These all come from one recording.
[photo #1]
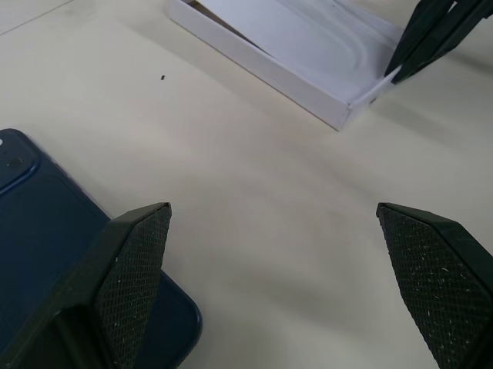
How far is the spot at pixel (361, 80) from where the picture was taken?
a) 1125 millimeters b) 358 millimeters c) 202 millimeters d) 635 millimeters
c

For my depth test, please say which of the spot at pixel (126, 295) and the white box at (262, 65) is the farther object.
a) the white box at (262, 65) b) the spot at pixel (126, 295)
a

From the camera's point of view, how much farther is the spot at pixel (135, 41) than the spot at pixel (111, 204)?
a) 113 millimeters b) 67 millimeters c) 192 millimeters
b

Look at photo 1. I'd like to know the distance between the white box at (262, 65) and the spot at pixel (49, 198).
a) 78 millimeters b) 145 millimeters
b

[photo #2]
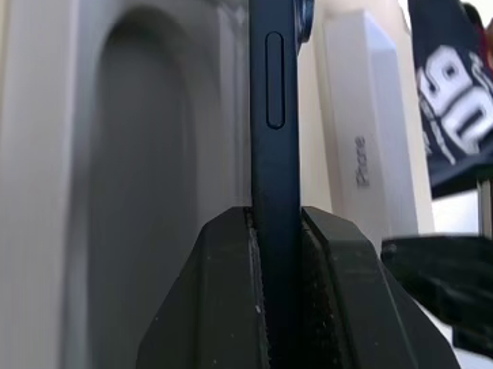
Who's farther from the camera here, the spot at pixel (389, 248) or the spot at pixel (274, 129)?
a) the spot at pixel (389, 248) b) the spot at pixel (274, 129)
a

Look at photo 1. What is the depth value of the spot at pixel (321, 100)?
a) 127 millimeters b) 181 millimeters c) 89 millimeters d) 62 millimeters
b

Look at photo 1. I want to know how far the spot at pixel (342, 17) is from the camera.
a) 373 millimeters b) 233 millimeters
b

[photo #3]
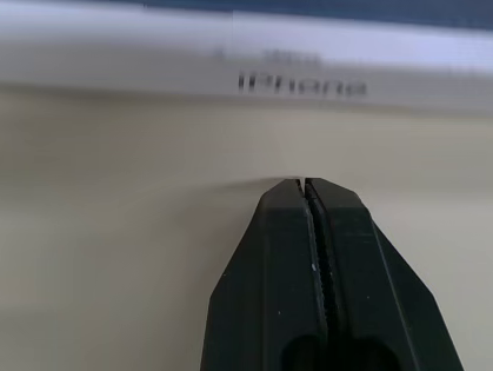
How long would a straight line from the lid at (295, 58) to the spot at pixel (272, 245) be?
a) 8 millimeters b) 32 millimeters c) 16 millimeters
b

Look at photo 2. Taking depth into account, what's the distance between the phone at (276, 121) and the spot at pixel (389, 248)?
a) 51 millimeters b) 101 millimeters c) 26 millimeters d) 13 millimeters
b

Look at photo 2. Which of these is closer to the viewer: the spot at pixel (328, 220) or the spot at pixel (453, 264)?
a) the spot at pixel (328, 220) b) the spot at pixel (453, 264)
a

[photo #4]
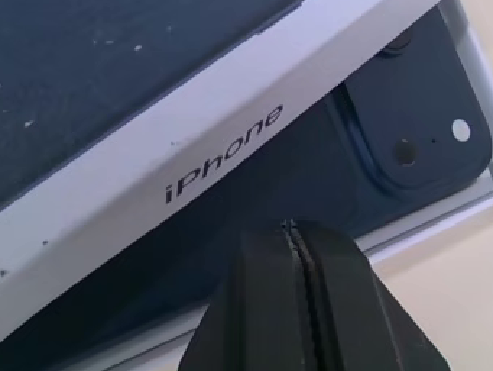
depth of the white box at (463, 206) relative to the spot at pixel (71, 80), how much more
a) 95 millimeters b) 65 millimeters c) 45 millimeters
b

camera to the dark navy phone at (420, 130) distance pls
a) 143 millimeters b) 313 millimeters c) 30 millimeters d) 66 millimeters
a

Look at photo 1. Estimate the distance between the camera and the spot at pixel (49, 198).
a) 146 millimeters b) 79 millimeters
a

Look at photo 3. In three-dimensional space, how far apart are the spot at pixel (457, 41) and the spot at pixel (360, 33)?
19 millimeters

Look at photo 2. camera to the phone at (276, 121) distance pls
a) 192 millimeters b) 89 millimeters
b

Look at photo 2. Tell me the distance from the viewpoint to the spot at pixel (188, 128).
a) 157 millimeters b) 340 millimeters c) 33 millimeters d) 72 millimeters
a

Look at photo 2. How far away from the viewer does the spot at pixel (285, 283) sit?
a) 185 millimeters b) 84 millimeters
b

